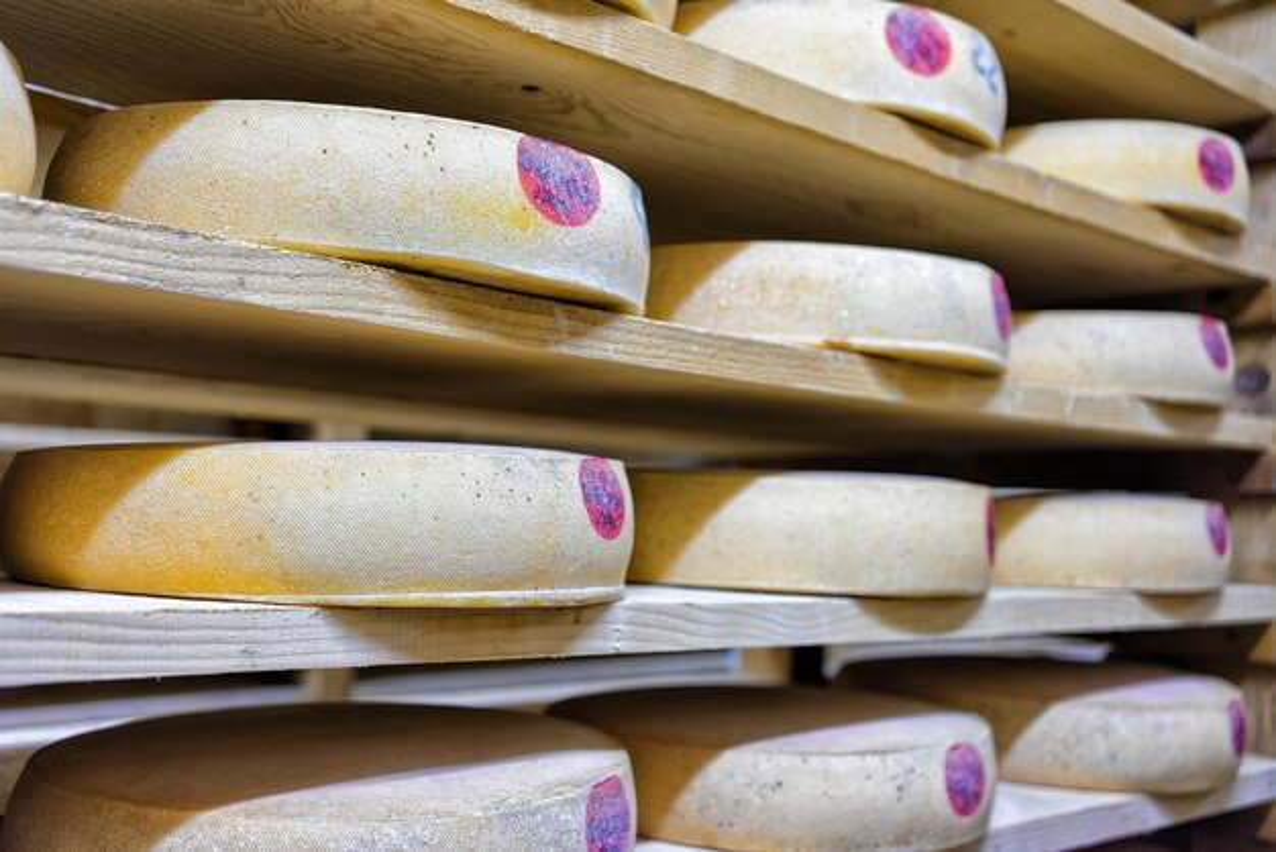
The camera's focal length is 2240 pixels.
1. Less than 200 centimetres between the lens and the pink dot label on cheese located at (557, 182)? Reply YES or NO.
YES.
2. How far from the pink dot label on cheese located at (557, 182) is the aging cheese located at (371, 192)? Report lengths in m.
0.127
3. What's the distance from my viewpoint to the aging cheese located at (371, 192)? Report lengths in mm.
1284
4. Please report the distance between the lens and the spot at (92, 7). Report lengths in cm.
133.3
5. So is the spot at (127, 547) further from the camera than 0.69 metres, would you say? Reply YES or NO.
YES.
